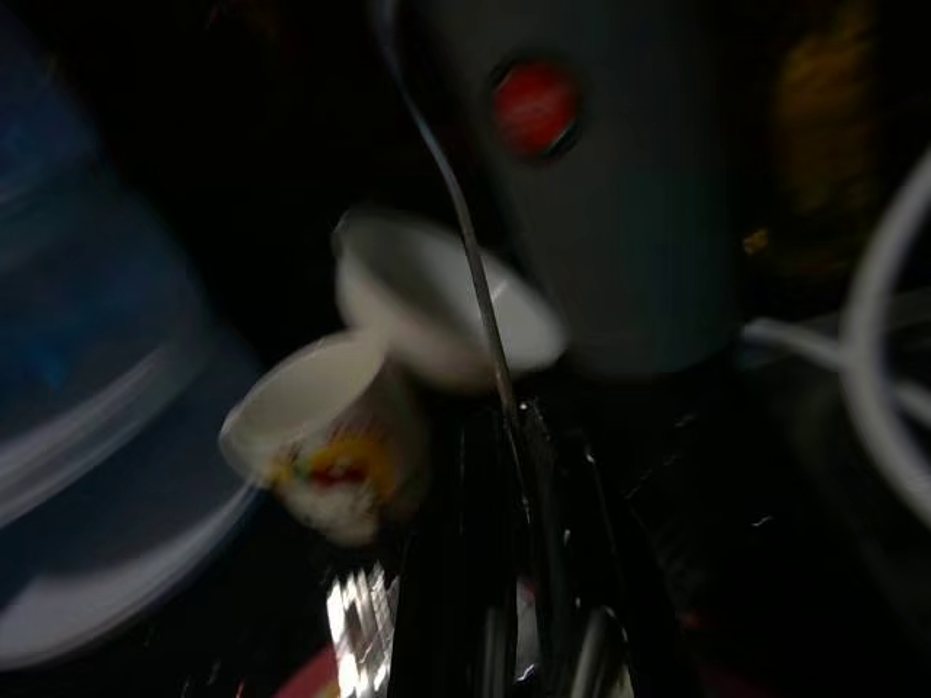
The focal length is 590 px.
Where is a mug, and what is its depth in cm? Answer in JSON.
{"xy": [328, 432], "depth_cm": 28.7}
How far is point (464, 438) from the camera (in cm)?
8.8
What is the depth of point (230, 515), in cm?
35.4
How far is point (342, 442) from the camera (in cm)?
29.3
